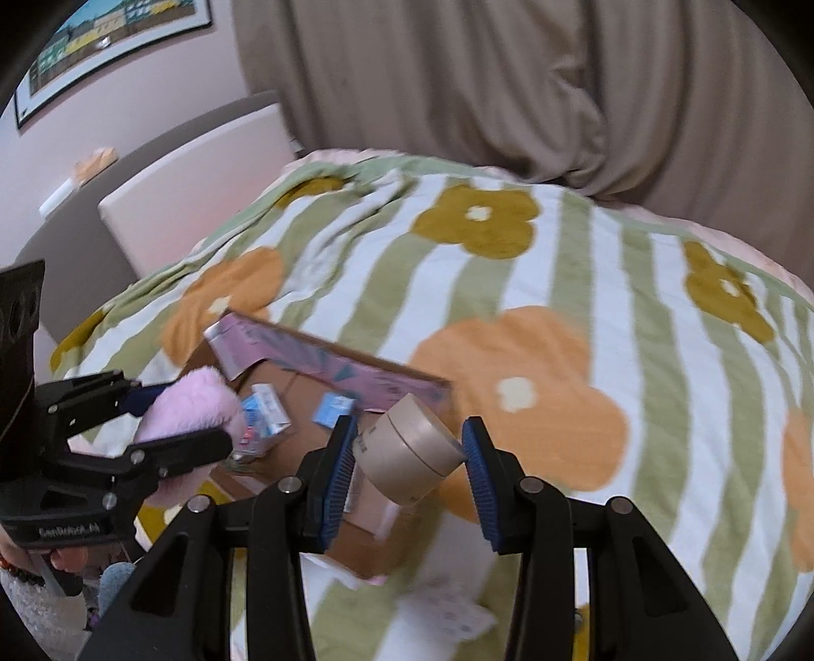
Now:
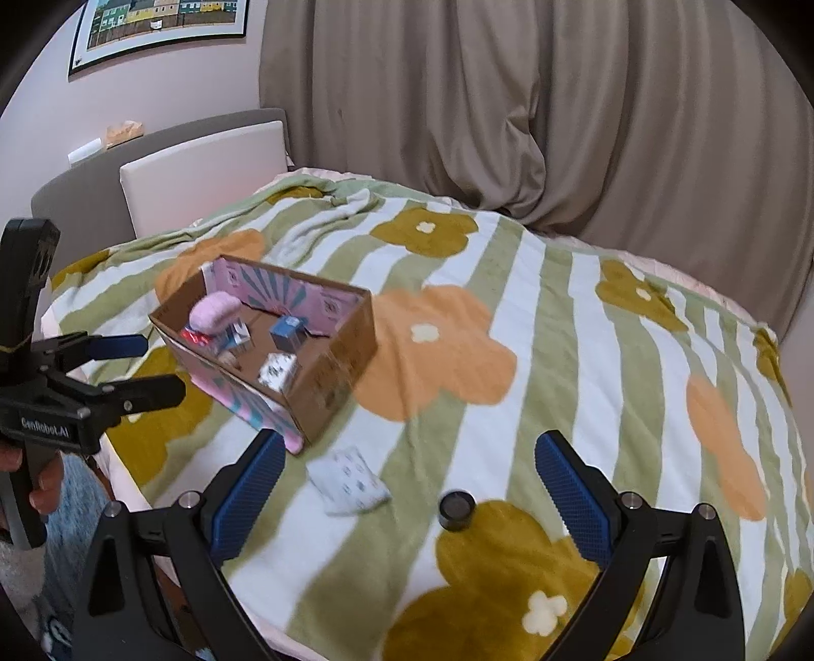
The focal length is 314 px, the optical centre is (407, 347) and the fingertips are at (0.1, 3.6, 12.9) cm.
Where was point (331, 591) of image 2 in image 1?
out of view
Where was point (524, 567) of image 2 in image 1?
out of view
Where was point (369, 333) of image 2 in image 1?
[450, 417]
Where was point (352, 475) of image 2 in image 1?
[455, 619]
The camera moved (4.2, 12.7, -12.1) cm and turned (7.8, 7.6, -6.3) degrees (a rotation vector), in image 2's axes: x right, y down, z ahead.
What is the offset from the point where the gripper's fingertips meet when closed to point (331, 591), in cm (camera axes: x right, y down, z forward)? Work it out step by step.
Same point in image 1: out of view, so can't triangulate
Estimated depth ≈ 20.3 cm
Right of the camera ≈ -6.5 cm
Down from the camera ≈ 20.9 cm
Offset = (right, down, depth) - fingertips = (-6.5, 20.9, 20.3) - (0.1, 3.6, 12.9) = (-6.6, 17.3, 7.4) cm
Would the fingertips close on that exact spot? no
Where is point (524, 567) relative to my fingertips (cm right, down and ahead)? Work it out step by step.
Same point in image 1: out of view, so can't triangulate
Estimated depth ≈ 21.1 cm
Right of the camera ≈ 10.3 cm
Down from the camera ≈ 19.3 cm
Offset = (right, down, depth) - fingertips = (10.3, 19.3, 21.1) - (0.1, 3.6, 12.9) = (10.2, 15.7, 8.2) cm
Would the fingertips close on that exact spot? no
